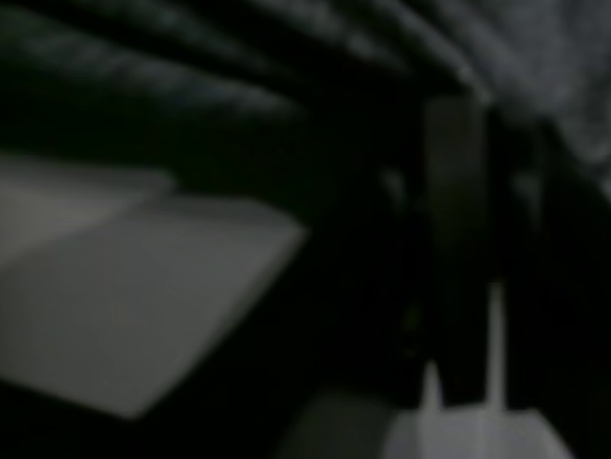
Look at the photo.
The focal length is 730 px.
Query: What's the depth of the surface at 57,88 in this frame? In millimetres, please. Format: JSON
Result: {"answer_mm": 136}
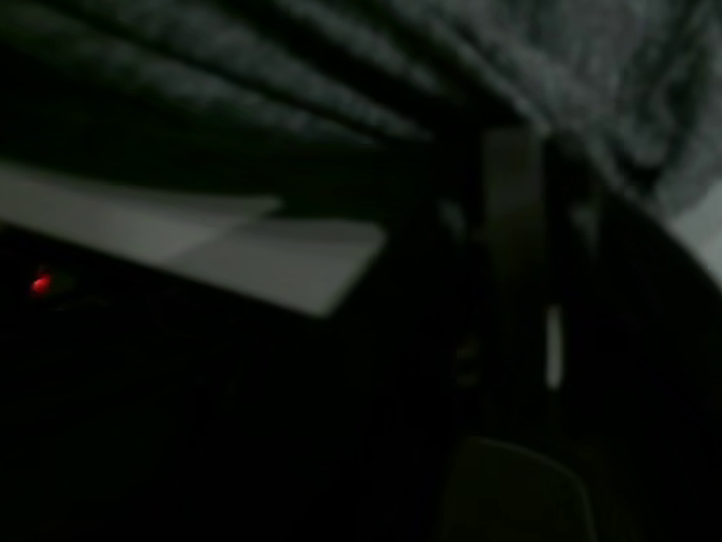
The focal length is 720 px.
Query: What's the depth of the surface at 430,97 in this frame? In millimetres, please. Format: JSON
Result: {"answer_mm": 117}
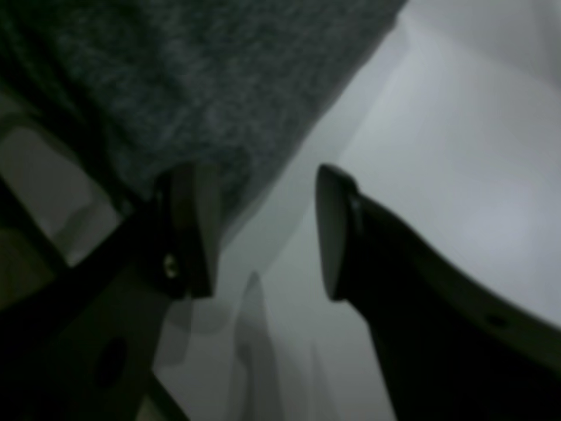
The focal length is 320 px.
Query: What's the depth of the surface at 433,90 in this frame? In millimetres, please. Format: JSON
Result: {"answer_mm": 185}
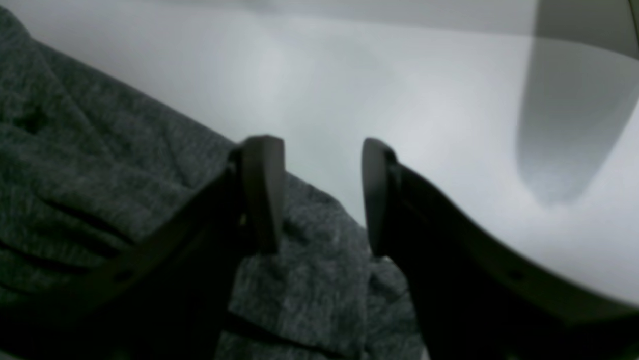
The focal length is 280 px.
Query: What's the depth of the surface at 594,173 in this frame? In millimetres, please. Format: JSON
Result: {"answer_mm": 228}
